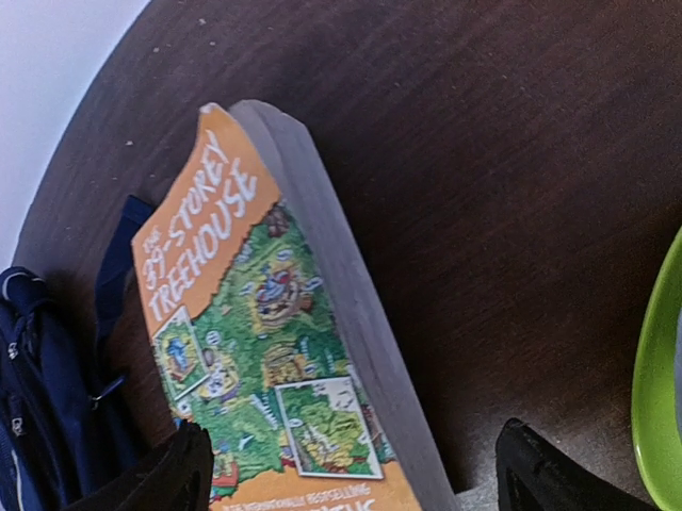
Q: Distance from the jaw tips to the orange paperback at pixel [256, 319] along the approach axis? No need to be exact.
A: 53 mm
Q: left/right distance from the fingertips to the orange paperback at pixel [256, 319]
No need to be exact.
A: left by 37 mm
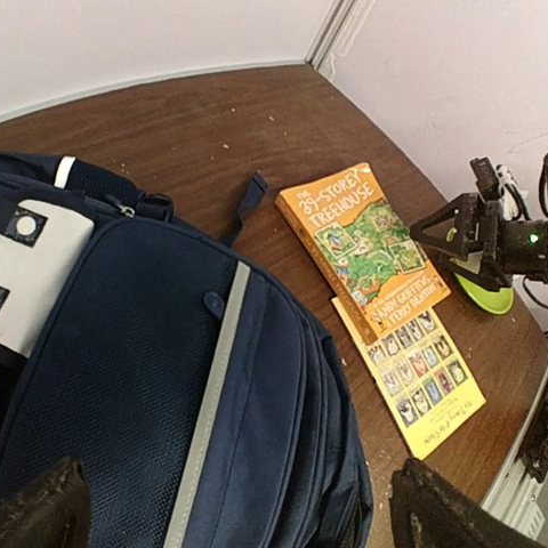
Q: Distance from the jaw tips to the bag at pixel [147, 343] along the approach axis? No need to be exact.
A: 122 mm
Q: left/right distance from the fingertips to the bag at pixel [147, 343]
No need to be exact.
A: left by 54 mm
